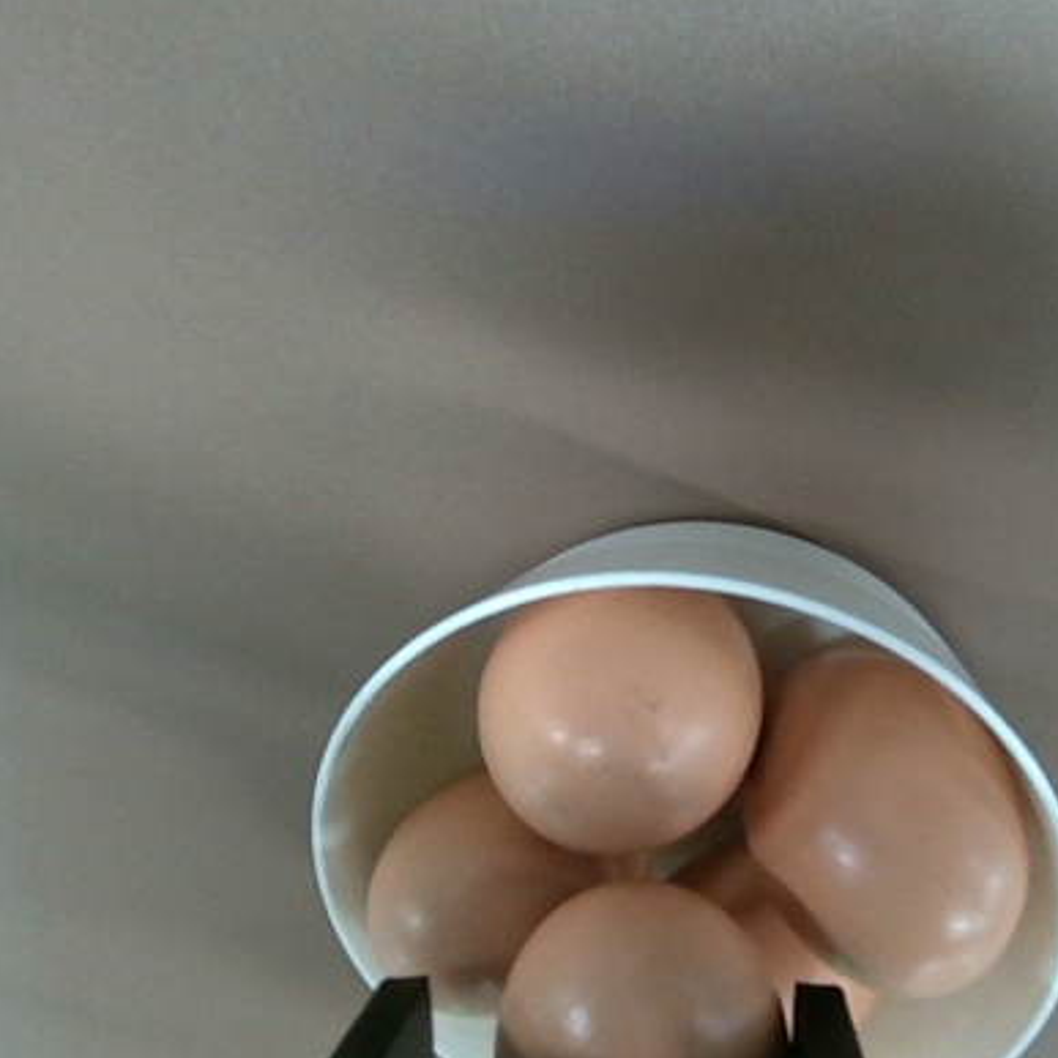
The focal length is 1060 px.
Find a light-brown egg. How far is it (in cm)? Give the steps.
Location: (881, 796)
Opposite edges: (785, 680), (997, 958)
Span in pixels = √((997 − 785)² + (958 − 680)²) = 350 px
Real span ≈ 5.1 cm
Depth = focal length × real span / span in pixels = 1060 × 5.1 / 350 = 15.4 cm
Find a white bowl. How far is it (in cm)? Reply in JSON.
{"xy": [408, 728], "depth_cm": 17.1}
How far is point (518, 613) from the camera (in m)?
0.15
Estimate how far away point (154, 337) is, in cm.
17.6
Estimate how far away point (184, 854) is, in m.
0.24
